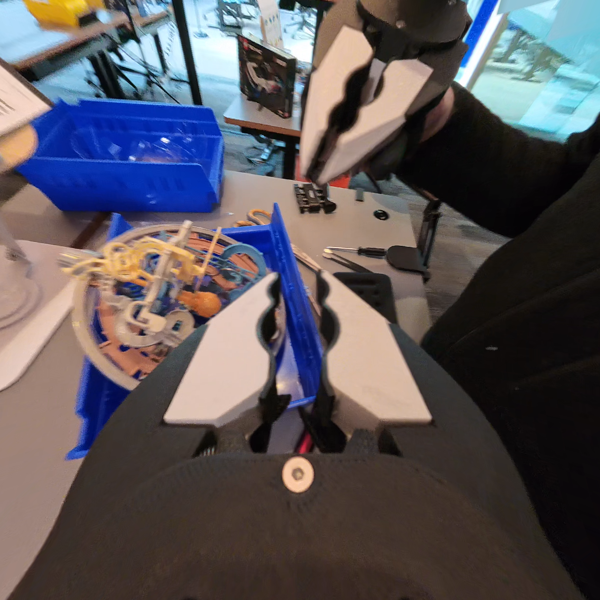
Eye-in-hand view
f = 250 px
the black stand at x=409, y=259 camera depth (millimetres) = 465
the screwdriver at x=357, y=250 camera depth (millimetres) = 470
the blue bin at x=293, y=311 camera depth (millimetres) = 322
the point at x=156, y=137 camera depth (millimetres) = 535
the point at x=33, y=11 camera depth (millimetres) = 1626
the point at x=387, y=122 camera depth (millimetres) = 148
